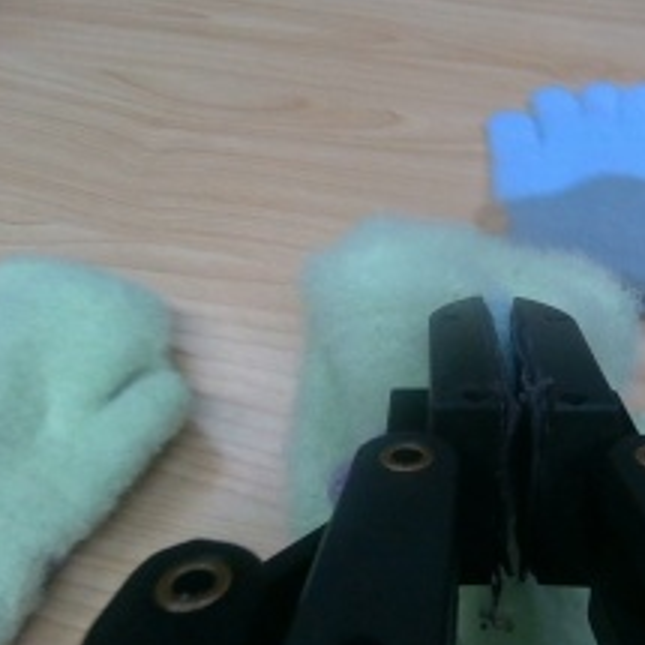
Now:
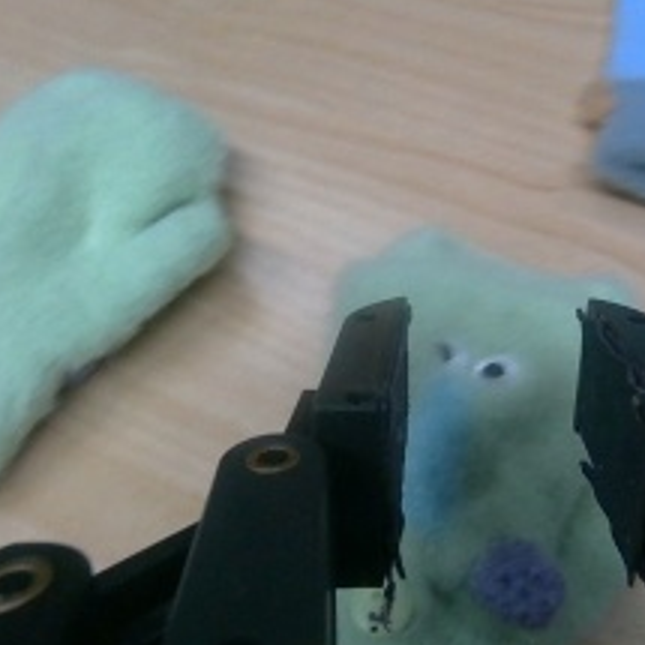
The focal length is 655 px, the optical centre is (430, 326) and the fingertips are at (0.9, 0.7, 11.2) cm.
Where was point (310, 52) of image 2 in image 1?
[225, 207]
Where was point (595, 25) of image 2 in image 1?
[475, 153]
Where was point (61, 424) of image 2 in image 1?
[50, 612]
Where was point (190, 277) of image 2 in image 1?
[161, 442]
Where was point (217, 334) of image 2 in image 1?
[190, 491]
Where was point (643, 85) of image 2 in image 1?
[529, 202]
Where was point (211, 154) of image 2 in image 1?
[159, 320]
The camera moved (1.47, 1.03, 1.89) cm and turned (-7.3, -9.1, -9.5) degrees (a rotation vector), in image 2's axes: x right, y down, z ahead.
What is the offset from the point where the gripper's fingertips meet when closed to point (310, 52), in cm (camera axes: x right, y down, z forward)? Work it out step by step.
In image 1: (225, 207)
Lens distortion: small
With the camera's turn undone = (225, 207) rotated by (7.3, 9.1, 9.5) degrees = (358, 100)
Parallax in x = 358 - 310 = 48 px
Pixels from centre = 358 - 430 = -72 px
Depth = (focal length * move right - pixels from centre * move ahead) / parallax = (655 * 1.47 - (-72) * 1.89) / 48 = (962.85 - (-136.08)) / 48 = 1098.93 / 48 = 22.9 cm
Right of the camera = (x - centre x) * depth / focal length = (310 - 430) * 22.9 / 655 = -4.2 cm
Down from the camera = (y - centre y) * depth / focal length = (52 - 326) * 22.9 / 655 = -9.6 cm
From the fingertips = (right, down, depth) - fingertips = (-4.2, -9.6, 22.9) - (0.9, 0.7, 11.2) = (-5.1, -10.3, 11.7) cm
Between the fingers? no
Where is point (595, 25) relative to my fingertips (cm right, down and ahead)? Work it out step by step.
In image 1: (475, 153)
Lens distortion: small
With the camera's turn undone = (475, 153) rotated by (7.3, 9.1, 9.5) degrees = (623, 74)
Parallax in y = 74 - 25 = 49 px
Pixels from centre = 74 - 326 = -252 px
Depth = (focal length * move down - pixels from centre * move ahead) / parallax = (655 * 1.03 - (-252) * 1.89) / 49 = (674.65 - (-476.28)) / 49 = 1150.93 / 49 = 23.5 cm
Right of the camera = (x - centre x) * depth / focal length = (595 - 430) * 23.5 / 655 = 5.9 cm
Down from the camera = (y - centre y) * depth / focal length = (25 - 326) * 23.5 / 655 = -10.8 cm
From the fingertips = (right, down, depth) - fingertips = (5.9, -10.8, 23.5) - (0.9, 0.7, 11.2) = (5.0, -11.5, 12.3) cm
Between the fingers? no
